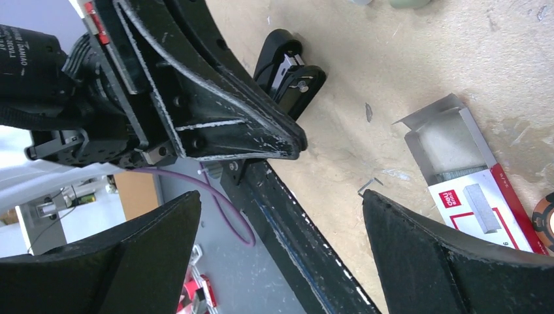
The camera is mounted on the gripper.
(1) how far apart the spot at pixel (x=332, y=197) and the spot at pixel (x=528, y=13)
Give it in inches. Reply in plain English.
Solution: Straight-line distance, the spot at pixel (x=332, y=197) to the spot at pixel (x=528, y=13): 7.4 inches.
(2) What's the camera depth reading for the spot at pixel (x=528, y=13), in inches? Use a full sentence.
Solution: The spot at pixel (x=528, y=13) lies at roughly 5.3 inches from the camera.
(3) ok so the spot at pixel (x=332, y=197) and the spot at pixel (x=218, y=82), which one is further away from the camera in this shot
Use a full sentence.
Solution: Out of the spot at pixel (x=332, y=197) and the spot at pixel (x=218, y=82), the one further from the camera is the spot at pixel (x=332, y=197).
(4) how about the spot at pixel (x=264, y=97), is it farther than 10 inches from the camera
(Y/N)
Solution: N
